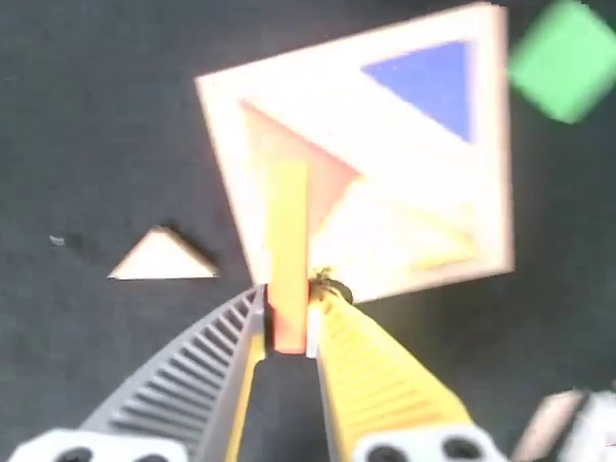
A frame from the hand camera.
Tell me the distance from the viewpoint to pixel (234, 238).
0.22m.

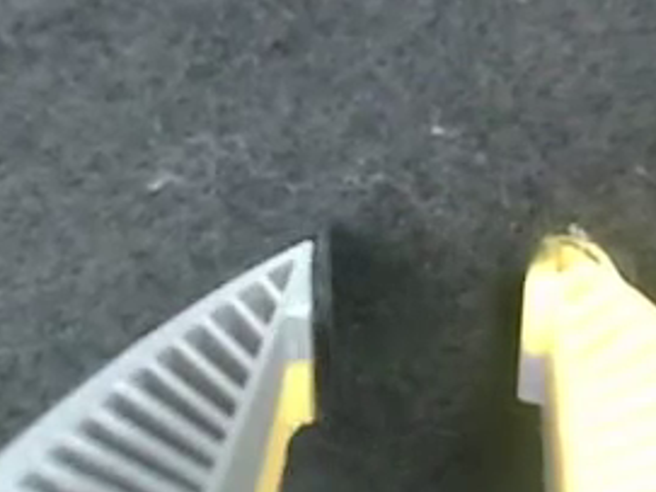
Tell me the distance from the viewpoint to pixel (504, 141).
0.11m.

